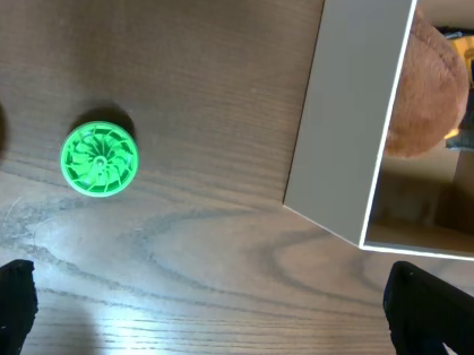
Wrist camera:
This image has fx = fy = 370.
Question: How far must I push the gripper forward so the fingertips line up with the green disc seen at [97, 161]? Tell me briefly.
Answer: About 148mm.

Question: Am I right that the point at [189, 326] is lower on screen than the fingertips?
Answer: Yes.

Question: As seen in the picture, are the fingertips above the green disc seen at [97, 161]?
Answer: No.

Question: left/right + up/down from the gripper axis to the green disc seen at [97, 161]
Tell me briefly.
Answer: It's 72mm left and 42mm down.

